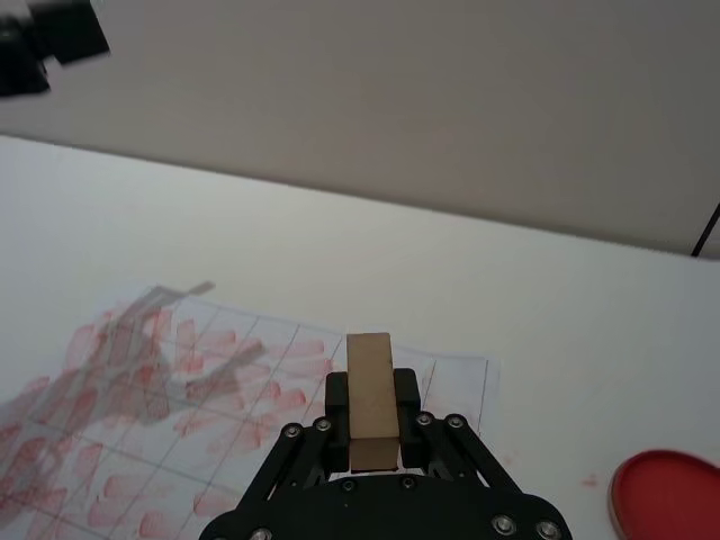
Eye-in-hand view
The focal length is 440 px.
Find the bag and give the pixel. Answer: no bag visible
